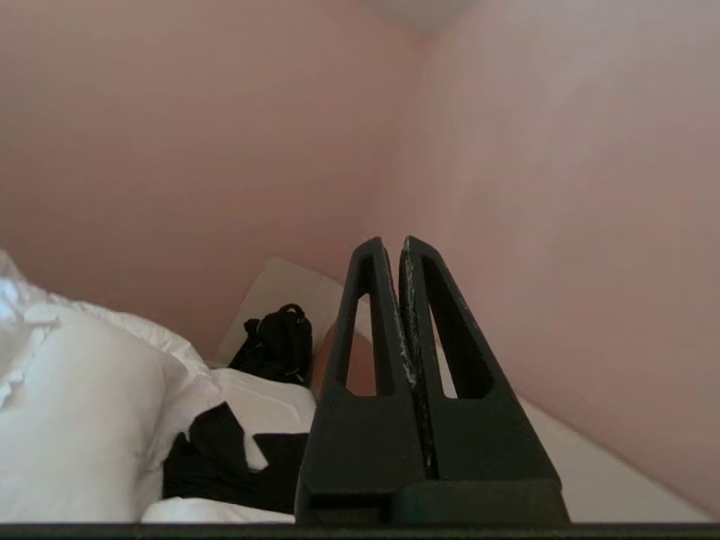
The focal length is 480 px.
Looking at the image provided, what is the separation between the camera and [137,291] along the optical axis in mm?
2412

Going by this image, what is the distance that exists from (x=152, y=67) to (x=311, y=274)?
1.231 metres

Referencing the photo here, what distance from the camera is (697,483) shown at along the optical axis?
0.581 metres

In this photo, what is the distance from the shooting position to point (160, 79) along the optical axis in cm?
222.6

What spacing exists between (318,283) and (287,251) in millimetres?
236

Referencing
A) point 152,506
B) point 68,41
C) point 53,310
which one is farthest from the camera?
point 68,41

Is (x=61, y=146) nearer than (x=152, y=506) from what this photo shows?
No

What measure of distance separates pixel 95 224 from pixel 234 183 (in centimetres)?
68.9

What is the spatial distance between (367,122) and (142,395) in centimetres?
178.3

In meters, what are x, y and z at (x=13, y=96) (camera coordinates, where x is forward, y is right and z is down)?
(2.127, -1.538, -0.770)

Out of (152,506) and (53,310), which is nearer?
(152,506)

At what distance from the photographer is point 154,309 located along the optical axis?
2444mm

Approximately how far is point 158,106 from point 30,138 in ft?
1.927

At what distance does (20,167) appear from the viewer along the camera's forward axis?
220.8 cm

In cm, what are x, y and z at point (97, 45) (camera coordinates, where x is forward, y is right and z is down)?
(214.4, -117.1, -100.3)

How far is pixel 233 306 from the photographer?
2.536 metres

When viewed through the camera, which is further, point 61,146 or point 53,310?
point 61,146

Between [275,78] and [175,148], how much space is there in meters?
0.592

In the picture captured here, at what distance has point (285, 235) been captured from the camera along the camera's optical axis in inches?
99.23

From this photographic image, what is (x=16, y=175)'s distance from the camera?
220.8 centimetres

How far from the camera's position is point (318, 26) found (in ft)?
7.618

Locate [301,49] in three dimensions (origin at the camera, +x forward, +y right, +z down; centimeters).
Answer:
(232.8, -28.1, -106.4)

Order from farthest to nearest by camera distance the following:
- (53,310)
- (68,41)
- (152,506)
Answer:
(68,41)
(53,310)
(152,506)
